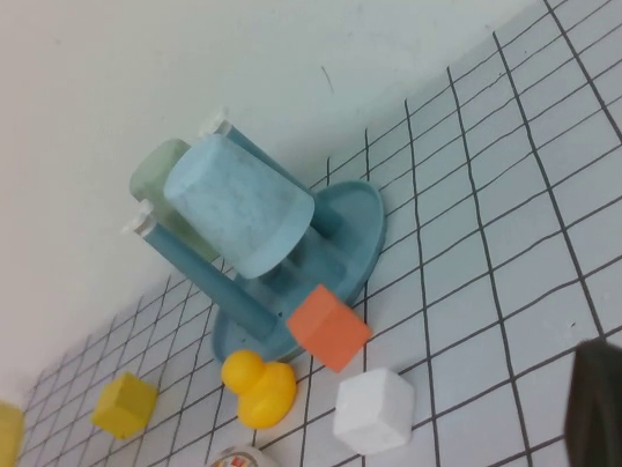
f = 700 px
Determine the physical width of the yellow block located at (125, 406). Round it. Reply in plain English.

I'd put it at 2 inches.

